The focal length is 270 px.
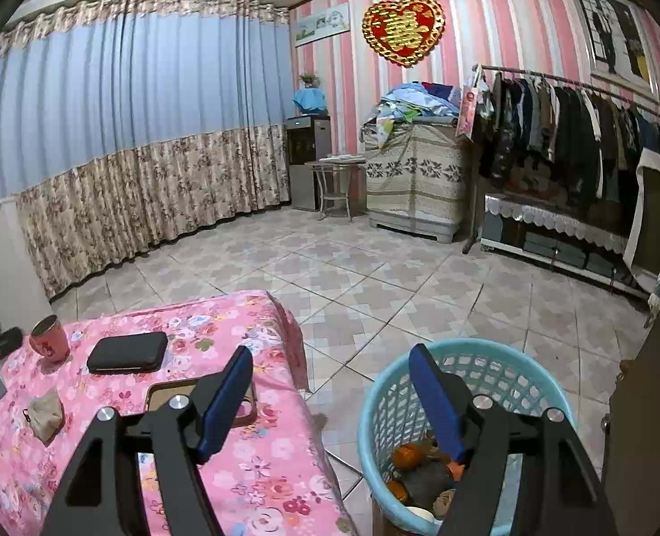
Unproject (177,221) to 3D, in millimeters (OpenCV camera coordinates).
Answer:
(-1435, -447, 2275)

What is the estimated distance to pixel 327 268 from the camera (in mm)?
1634

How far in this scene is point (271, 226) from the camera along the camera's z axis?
2.477 m

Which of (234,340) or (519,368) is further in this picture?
(234,340)

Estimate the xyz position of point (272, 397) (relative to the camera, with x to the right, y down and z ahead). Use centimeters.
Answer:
(-6.8, 15.2, 29.2)

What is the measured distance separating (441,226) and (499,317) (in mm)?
950

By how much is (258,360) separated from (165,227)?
2.391m

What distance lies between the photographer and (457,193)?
175.2 centimetres

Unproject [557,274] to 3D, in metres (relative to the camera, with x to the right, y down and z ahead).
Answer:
(1.571, 0.034, 1.412)

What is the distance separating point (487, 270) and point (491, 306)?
402 millimetres

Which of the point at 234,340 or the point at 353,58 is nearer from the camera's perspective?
the point at 234,340

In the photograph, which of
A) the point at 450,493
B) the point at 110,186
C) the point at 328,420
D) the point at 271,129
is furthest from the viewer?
the point at 271,129

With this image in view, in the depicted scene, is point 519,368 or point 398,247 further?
point 398,247

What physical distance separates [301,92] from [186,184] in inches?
59.08

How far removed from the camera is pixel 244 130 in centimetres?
247.8

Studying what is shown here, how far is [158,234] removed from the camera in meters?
2.155

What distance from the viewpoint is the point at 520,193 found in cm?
170.0

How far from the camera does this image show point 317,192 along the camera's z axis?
2787 millimetres

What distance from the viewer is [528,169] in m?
1.586

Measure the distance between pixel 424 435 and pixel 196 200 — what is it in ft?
8.660

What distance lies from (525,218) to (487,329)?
38.38 inches

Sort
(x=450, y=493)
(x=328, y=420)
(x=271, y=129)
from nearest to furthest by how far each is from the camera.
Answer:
(x=450, y=493)
(x=328, y=420)
(x=271, y=129)

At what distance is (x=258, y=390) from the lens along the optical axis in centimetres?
29.9
